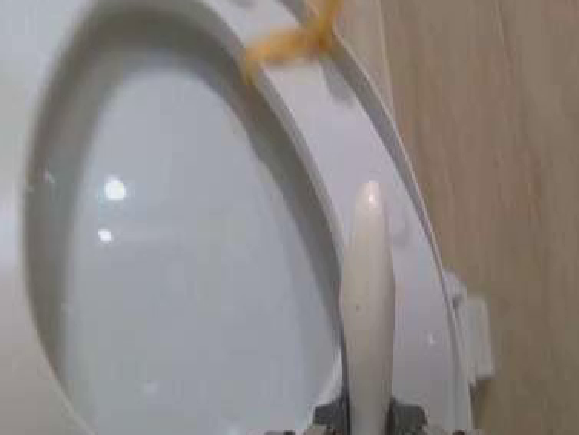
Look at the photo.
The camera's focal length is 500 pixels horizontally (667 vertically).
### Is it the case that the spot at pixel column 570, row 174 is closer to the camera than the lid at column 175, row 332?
no

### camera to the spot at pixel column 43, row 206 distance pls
33.8 centimeters

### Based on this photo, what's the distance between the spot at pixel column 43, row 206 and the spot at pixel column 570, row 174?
55.9 centimeters

